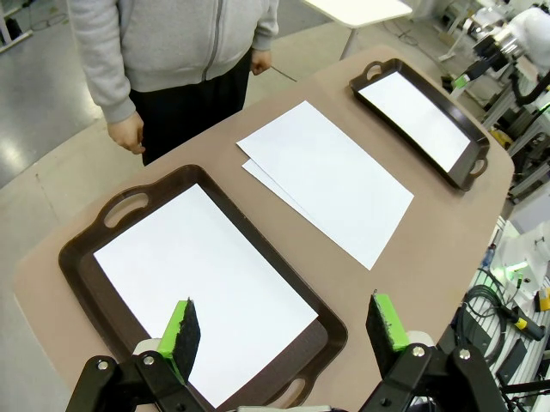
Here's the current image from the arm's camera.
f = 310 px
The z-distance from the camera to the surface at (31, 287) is 38.8 centimetres.
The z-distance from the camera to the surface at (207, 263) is 46.4 centimetres.
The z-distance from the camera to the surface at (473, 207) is 63.8 centimetres.
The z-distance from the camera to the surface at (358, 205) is 57.1 centimetres.
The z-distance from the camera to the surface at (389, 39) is 255.6 centimetres.
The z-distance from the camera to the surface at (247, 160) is 56.7 centimetres.
